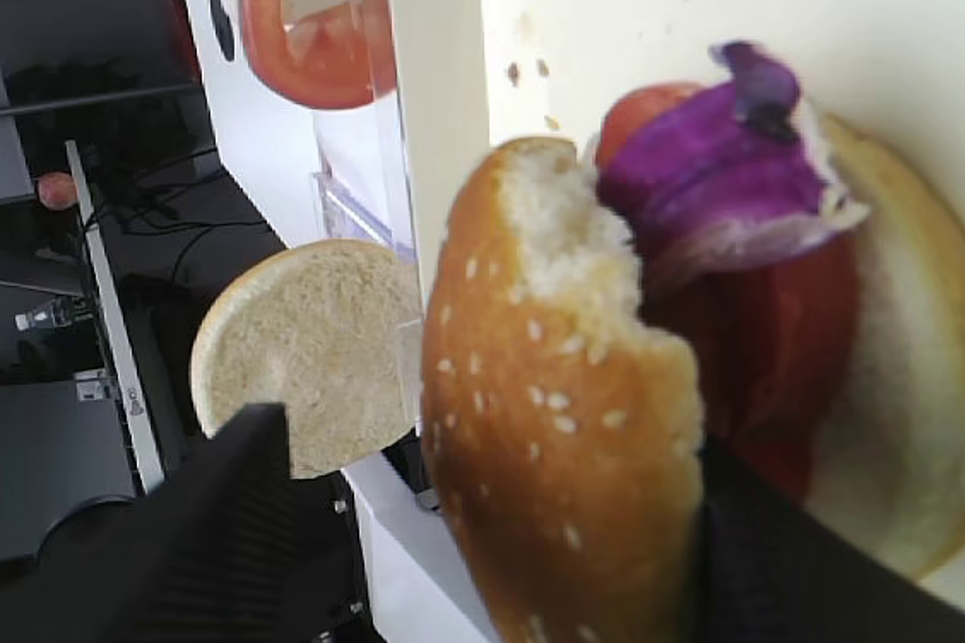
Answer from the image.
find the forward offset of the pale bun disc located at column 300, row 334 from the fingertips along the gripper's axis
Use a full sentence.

Along the gripper's pointing direction, the pale bun disc located at column 300, row 334 lies ahead of the fingertips by 15.9cm.

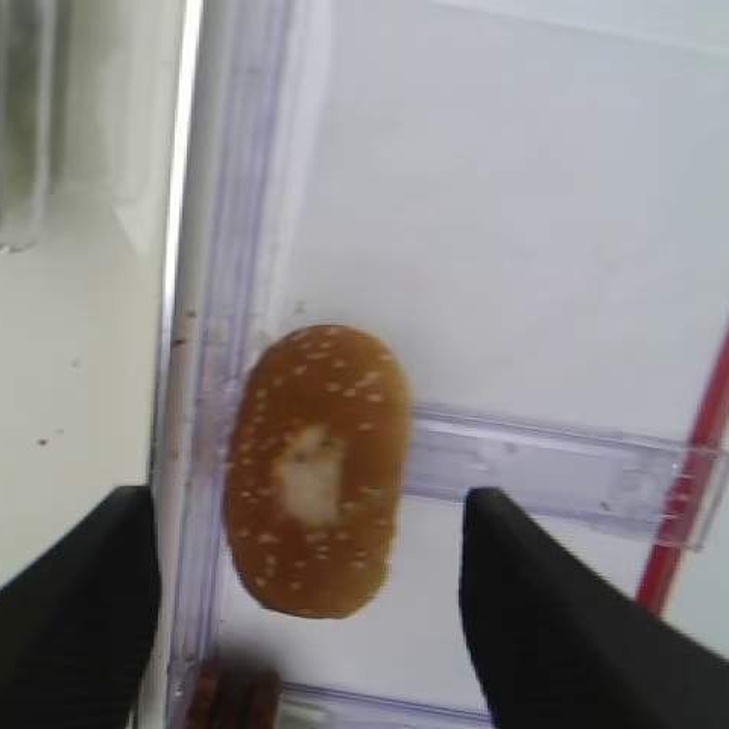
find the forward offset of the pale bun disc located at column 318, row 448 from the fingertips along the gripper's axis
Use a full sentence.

Along the gripper's pointing direction, the pale bun disc located at column 318, row 448 lies ahead of the fingertips by 7.2cm.

